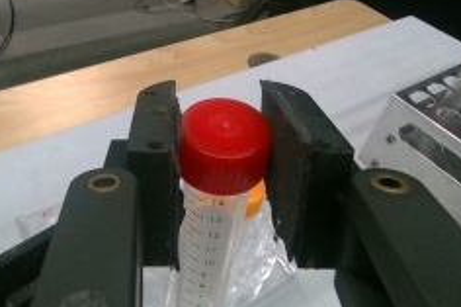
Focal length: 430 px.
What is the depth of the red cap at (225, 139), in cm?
9.9
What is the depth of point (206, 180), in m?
0.095
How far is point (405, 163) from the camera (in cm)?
33.5
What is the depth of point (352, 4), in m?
0.649
